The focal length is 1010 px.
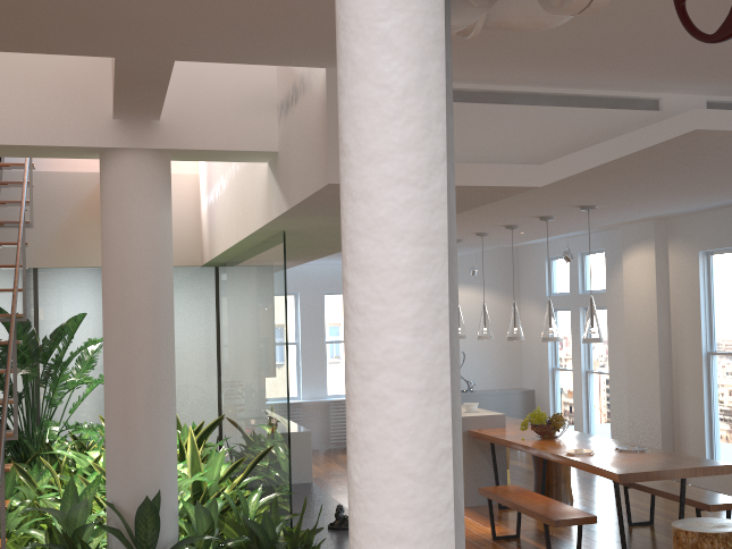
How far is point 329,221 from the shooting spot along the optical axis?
5.30m

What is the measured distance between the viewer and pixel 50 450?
7427mm

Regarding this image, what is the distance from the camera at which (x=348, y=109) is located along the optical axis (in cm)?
90

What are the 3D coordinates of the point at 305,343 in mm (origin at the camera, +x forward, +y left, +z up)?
(13850, 817, -941)

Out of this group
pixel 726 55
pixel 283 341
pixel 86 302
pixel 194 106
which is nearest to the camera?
pixel 726 55

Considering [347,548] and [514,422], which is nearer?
[347,548]

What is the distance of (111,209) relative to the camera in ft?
15.7

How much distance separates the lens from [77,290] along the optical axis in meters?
8.89

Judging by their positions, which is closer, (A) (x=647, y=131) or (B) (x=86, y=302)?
(A) (x=647, y=131)

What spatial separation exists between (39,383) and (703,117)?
5438mm

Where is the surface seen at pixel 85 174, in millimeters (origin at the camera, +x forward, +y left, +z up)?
(8874, 2404, 863)

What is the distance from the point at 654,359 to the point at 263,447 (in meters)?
5.24

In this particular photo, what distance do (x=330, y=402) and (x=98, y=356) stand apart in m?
6.02

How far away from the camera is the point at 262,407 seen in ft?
21.6

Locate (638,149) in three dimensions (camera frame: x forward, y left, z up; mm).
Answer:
(4166, -1143, 527)

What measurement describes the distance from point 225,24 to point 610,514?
656cm

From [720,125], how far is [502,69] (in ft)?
3.52

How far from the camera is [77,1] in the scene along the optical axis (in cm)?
304

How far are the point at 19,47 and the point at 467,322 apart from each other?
35.3 ft

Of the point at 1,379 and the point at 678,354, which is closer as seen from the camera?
the point at 1,379

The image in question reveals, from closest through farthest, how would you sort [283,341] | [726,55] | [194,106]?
[726,55]
[194,106]
[283,341]

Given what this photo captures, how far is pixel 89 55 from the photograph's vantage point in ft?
11.9

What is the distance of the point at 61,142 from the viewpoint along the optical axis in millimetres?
4692
